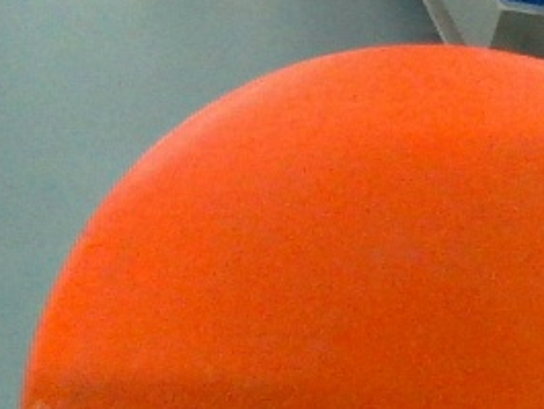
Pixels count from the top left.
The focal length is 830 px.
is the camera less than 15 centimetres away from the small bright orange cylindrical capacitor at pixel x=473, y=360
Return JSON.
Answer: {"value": true}
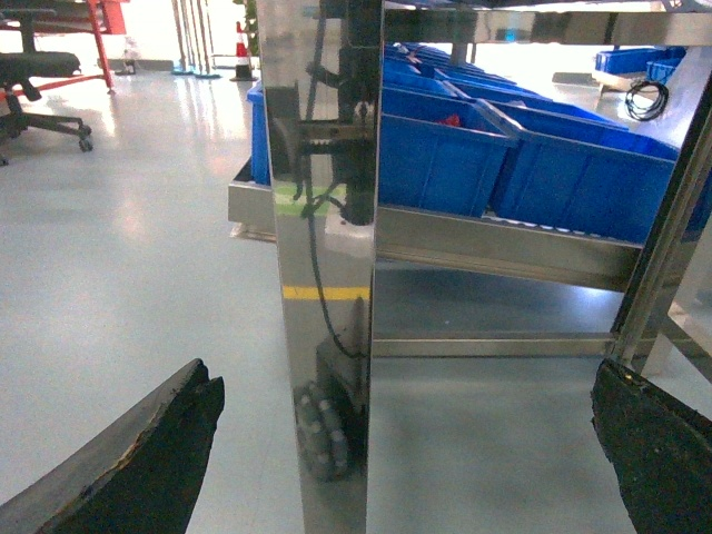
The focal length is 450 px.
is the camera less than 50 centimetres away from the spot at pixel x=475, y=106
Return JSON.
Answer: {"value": false}
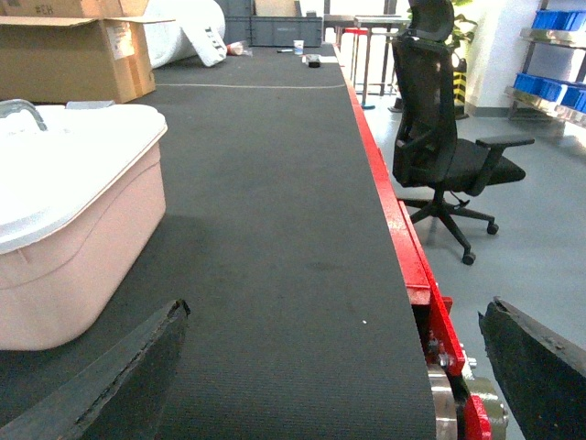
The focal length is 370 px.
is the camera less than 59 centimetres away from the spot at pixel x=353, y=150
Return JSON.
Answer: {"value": false}
